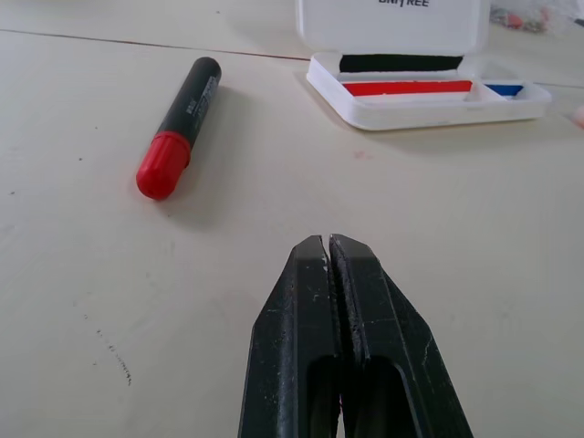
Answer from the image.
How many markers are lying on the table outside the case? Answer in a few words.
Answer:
Just one marker.
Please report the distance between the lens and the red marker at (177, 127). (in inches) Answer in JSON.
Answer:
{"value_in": 6.7}
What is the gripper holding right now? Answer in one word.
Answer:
Nothing
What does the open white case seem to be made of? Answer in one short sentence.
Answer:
It seems to be made of plastic.
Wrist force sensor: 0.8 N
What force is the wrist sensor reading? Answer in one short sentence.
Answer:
The wrist force sensor reads 0.8 N.
